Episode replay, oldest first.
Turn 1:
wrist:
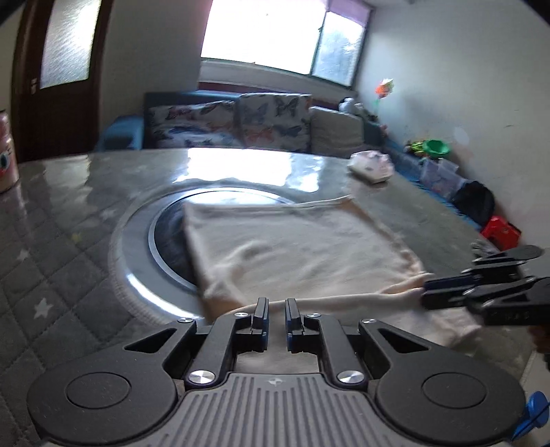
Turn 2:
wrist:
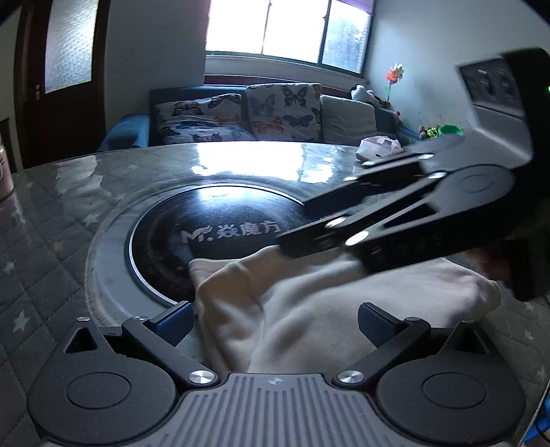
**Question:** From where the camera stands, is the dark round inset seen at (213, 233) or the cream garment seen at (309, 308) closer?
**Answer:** The cream garment

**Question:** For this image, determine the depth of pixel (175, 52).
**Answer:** Approximately 137.7 centimeters

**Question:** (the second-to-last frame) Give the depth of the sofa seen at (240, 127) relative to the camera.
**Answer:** Approximately 174.2 centimeters

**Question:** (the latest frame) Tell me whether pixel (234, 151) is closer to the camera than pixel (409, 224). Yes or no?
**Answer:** No

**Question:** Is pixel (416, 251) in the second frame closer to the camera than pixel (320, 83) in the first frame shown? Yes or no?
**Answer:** Yes

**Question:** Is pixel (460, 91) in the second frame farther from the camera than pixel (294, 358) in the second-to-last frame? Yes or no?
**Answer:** Yes

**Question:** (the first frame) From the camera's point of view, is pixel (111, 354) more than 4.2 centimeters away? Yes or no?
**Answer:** Yes

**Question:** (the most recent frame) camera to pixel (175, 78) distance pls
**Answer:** Approximately 149.5 centimeters

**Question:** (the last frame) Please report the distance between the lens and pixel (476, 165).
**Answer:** Approximately 9.7 centimeters

